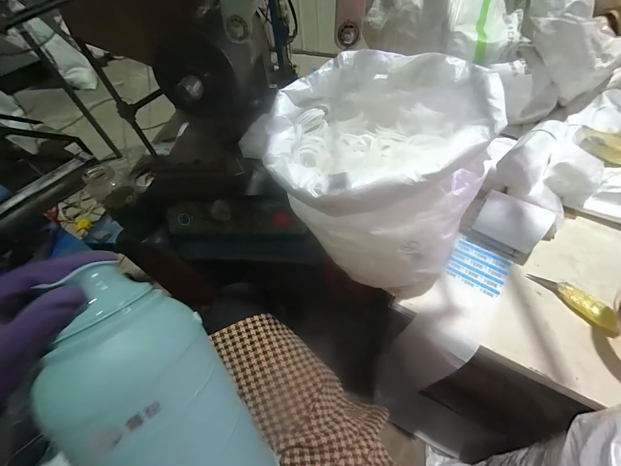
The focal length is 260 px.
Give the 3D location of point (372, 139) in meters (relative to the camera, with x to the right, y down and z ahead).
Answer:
(0.131, -0.199, 0.554)

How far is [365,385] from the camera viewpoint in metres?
0.92

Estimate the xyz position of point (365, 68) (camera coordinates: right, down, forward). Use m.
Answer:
(0.107, -0.322, 0.511)

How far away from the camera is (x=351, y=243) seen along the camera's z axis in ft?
1.48

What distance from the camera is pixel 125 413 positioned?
22.0cm

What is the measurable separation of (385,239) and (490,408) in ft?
2.12

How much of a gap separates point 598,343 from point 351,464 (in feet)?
1.51

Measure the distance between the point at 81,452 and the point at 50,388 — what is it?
5.8 centimetres

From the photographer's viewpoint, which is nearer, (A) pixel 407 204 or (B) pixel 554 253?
(A) pixel 407 204

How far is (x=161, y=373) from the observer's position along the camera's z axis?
9.42 inches

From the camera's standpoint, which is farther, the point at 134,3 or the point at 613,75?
the point at 613,75

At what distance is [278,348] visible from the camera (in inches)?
18.10

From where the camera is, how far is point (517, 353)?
44.6 centimetres

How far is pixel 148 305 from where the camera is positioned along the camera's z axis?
27.1 centimetres

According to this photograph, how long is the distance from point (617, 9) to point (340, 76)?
1725 mm

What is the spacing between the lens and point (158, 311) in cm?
27.2

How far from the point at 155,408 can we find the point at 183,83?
43.2 cm

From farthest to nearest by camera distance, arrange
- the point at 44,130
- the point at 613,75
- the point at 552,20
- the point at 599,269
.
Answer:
1. the point at 44,130
2. the point at 613,75
3. the point at 552,20
4. the point at 599,269

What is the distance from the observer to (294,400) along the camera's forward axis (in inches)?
16.51

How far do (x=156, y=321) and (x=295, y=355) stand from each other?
0.28m

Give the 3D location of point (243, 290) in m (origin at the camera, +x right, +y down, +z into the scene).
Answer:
(-0.142, 0.123, 0.557)

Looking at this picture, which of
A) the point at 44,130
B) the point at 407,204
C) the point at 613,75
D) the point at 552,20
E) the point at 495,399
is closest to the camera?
the point at 407,204

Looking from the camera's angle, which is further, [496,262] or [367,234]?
[496,262]
